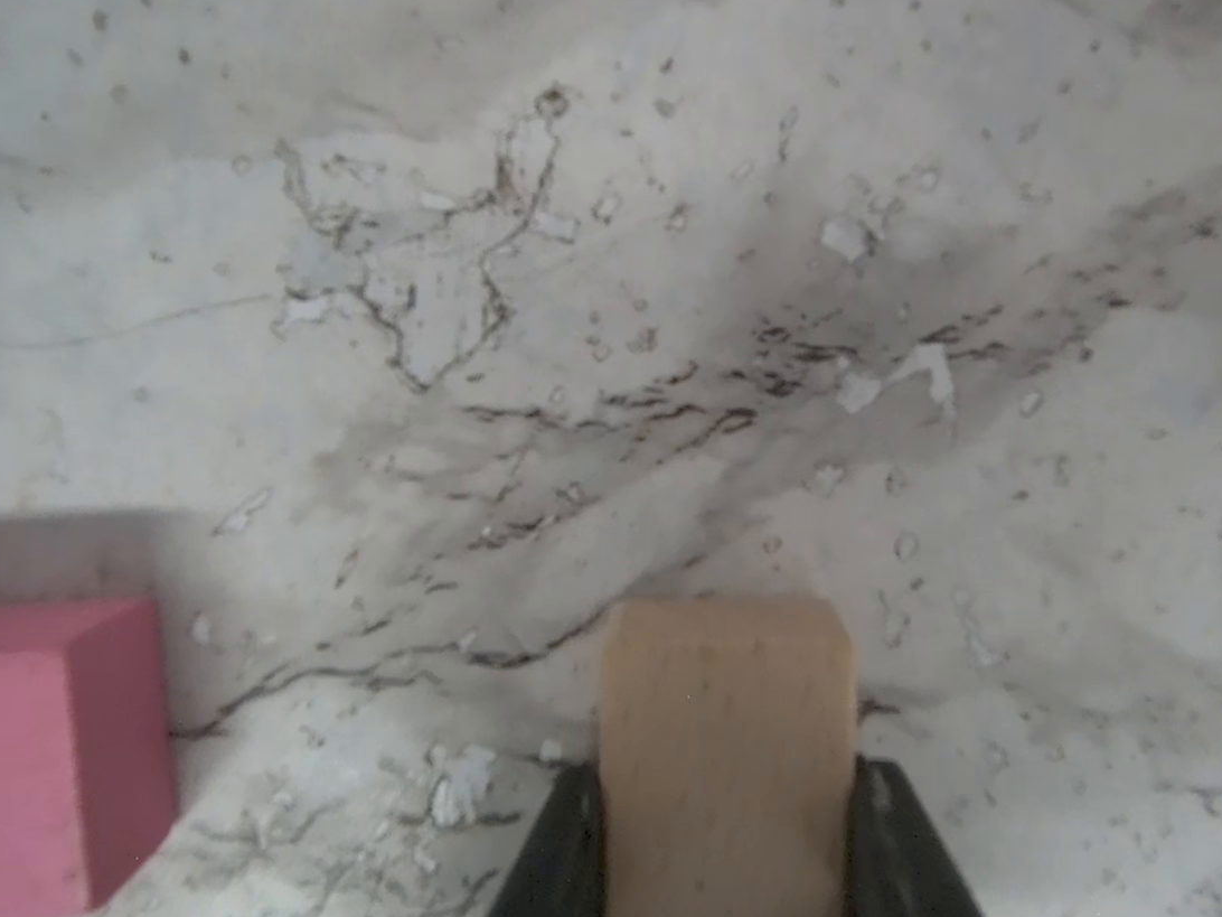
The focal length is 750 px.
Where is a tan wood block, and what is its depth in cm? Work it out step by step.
Pixel: (724, 677)
Edge pixels: (607, 830), (844, 830)
Size in the image = 844 - 607 = 237 px
True size ≈ 2.6 cm
Distance from the camera = focal length * true size / size in the image = 750 * 2.6 / 237 = 8.2 cm
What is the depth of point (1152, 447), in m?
0.106
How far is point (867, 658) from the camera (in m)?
0.103
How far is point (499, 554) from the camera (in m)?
0.096
